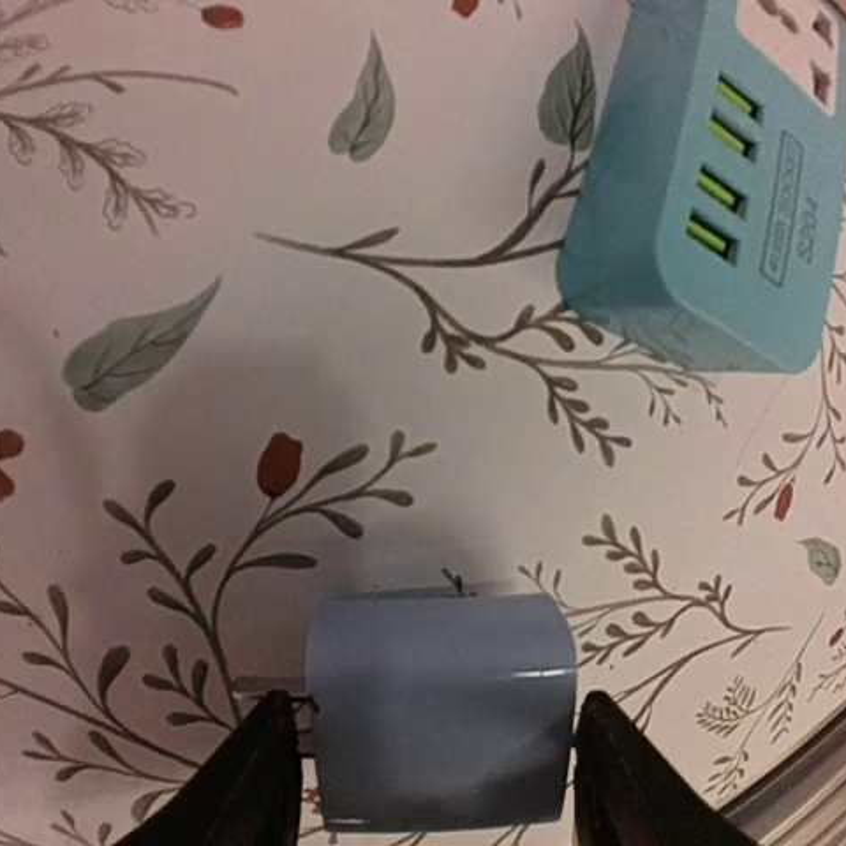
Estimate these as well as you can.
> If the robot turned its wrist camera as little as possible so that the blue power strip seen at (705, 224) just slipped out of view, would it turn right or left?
left
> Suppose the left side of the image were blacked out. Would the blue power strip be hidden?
no
